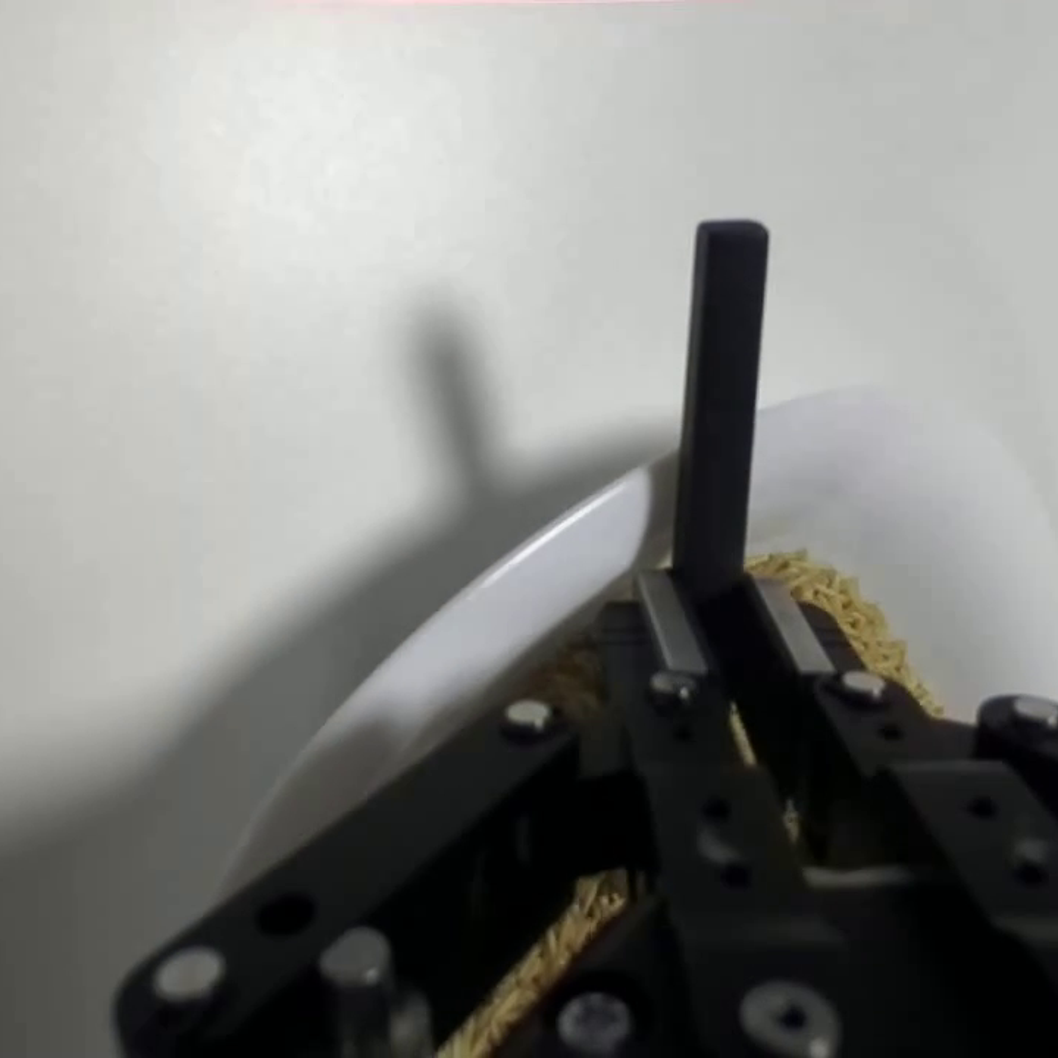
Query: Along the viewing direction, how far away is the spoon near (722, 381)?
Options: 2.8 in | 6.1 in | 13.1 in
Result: 6.1 in
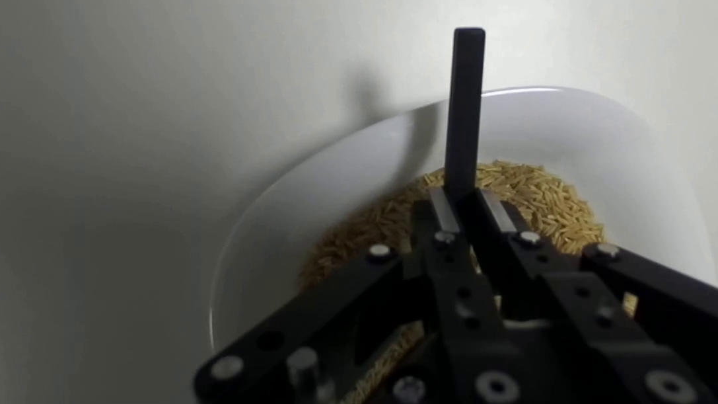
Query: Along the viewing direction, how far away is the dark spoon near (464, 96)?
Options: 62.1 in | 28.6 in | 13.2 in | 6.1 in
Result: 6.1 in
